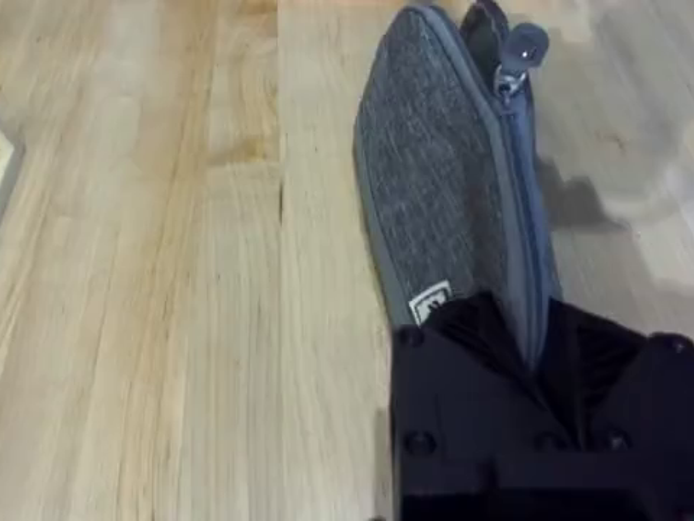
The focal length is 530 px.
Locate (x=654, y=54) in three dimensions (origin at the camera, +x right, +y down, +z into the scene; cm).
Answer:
(21.6, -14.5, 35.7)

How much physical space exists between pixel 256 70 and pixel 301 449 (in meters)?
0.26

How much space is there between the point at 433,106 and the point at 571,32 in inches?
8.91

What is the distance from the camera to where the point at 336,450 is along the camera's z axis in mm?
235

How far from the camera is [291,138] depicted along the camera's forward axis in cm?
33.7

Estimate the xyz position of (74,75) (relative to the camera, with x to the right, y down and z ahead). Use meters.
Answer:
(-0.190, -0.129, 0.384)

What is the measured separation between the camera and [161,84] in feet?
1.22

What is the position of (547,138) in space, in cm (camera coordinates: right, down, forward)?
(12.6, -7.6, 32.3)

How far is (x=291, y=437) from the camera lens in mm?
240

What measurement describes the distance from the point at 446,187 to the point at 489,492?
139mm

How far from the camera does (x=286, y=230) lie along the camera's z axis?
0.30 meters

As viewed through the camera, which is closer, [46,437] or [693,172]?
[46,437]

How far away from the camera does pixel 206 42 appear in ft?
1.29

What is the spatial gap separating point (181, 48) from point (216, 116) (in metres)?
0.08

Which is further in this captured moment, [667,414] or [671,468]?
[667,414]

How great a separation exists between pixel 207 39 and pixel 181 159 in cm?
11.6

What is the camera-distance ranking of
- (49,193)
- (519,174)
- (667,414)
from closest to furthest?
(667,414) → (519,174) → (49,193)

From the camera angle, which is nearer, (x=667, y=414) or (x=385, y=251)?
(x=667, y=414)

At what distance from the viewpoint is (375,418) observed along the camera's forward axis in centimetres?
24.1

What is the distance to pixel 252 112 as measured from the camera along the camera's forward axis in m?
0.35

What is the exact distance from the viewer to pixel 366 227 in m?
0.30

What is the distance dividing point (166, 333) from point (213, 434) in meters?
0.06

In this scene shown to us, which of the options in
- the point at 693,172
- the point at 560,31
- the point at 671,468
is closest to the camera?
the point at 671,468
